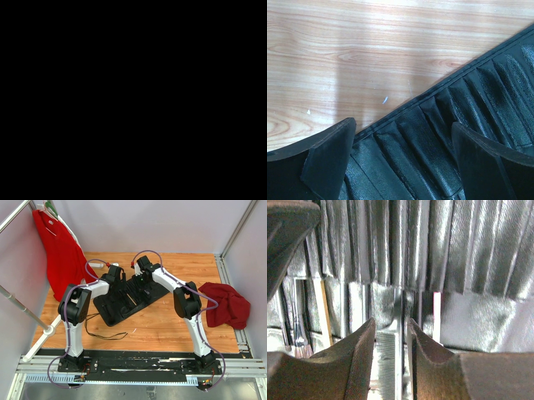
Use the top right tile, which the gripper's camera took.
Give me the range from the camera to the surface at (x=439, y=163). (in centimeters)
About 15.3 centimeters
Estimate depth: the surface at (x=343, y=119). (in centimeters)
About 14.1 centimeters
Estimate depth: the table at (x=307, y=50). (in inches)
About 5.7 inches
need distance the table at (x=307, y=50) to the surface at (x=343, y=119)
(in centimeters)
About 6.3 centimeters
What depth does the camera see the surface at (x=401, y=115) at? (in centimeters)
About 15.1 centimeters
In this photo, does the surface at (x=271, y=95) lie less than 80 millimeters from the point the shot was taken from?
No
